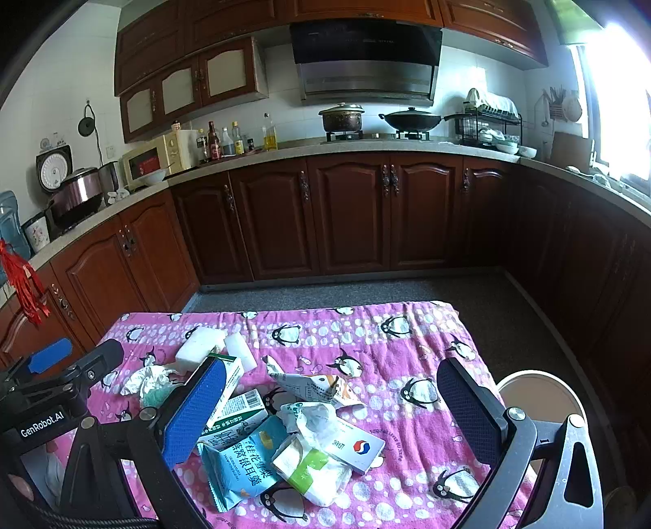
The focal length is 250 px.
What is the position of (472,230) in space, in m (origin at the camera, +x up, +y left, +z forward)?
(0.342, -0.837, 1.256)

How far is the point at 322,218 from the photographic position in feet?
4.14

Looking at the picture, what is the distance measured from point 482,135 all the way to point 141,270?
84.19 inches

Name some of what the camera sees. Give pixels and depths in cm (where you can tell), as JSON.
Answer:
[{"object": "torn paper carton", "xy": [313, 385], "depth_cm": 26.6}, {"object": "blue carton", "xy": [240, 464], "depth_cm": 20.6}, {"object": "grey floor", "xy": [366, 293], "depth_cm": 139.8}, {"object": "round white bin", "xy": [537, 397]}]

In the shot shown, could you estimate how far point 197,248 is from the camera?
4.438 feet

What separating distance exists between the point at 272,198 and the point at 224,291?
0.68 m

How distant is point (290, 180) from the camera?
114.6cm

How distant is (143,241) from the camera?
96.7 cm

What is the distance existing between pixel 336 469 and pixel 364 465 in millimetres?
31

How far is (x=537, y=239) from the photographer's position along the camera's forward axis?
981 millimetres

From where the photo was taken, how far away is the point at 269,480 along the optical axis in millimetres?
200

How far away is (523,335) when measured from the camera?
37.96 inches

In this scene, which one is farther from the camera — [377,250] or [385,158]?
[377,250]

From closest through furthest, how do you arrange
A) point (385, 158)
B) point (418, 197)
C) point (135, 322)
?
point (135, 322), point (385, 158), point (418, 197)

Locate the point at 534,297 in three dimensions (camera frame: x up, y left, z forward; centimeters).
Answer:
(-4.3, -116.5, 106.3)

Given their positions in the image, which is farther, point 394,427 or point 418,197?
point 418,197

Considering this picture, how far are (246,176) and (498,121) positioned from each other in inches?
70.92

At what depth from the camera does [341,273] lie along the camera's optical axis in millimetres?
1447
